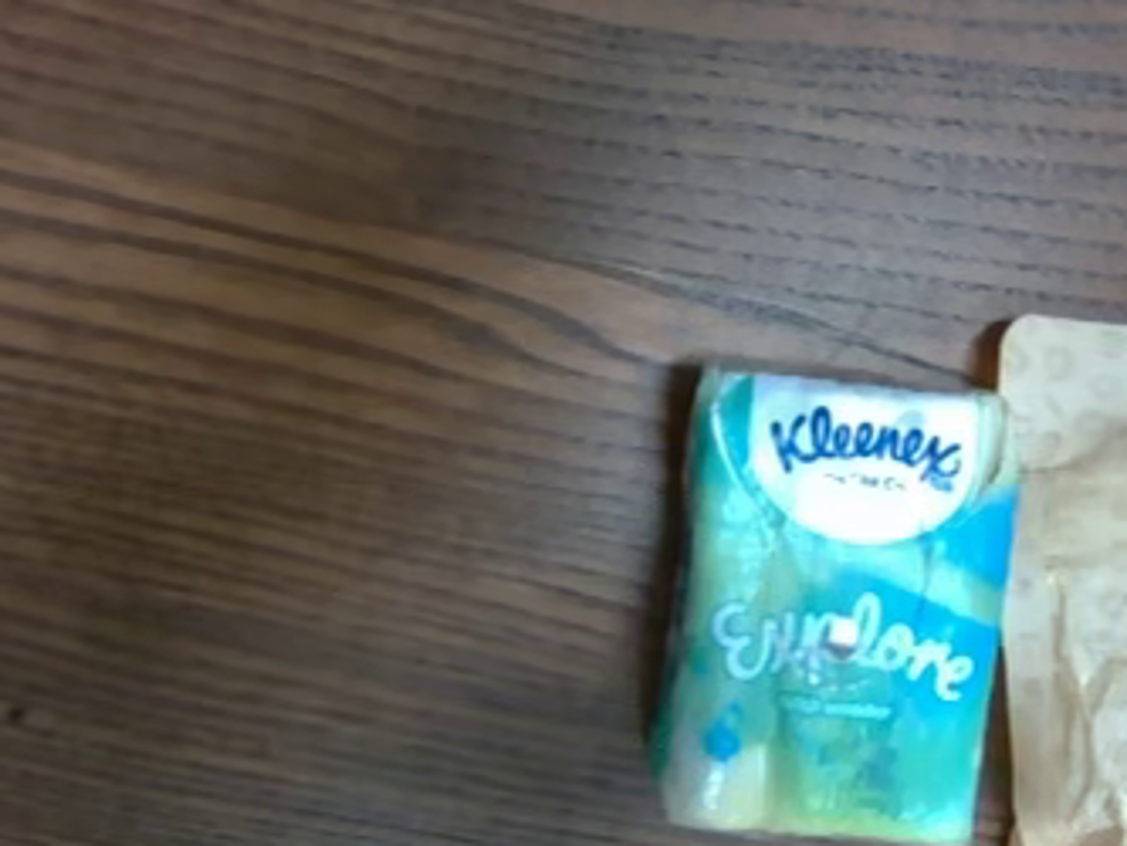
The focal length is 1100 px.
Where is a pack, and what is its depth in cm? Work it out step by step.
Position in the image: (837, 604)
Edges: (808, 834), (859, 387)
Apparent span = √((859 - 808)² + (834 - 387)²) = 450 px
Actual span ≈ 7.2 cm
Distance = focal length × actual span / apparent span = 1100 × 7.2 / 450 = 17.6 cm
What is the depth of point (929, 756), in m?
0.177
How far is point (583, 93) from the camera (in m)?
0.185
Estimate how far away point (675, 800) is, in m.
0.178
